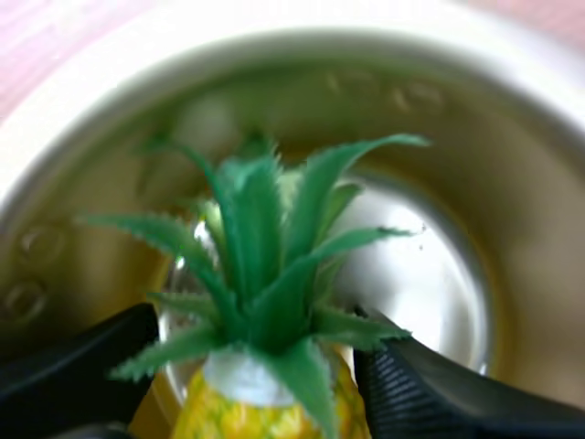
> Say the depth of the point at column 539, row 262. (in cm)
9.4 cm.
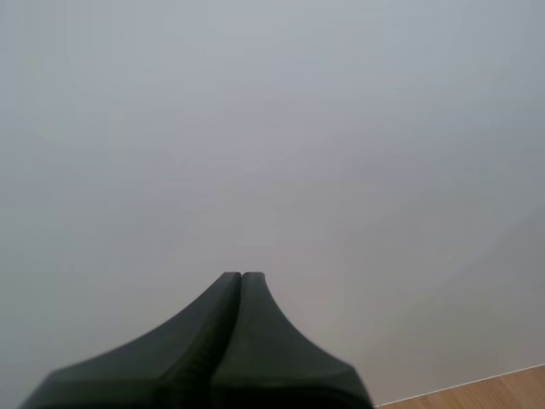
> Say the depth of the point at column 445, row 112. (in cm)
31.7 cm.
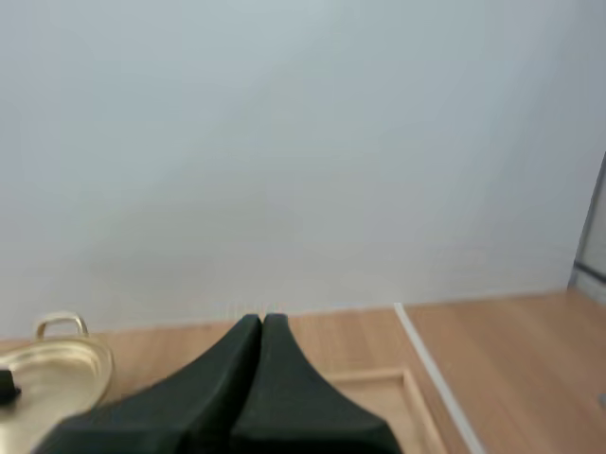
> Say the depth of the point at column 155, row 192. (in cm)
44.2 cm.
